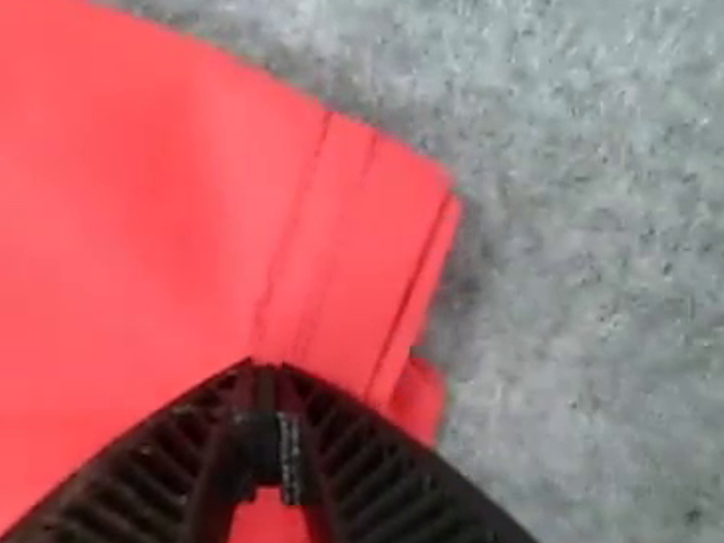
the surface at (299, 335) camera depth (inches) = 5.2
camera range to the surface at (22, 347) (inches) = 5.1
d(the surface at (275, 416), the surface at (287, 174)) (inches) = 1.3
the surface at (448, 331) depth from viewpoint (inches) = 5.6
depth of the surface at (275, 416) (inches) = 4.8
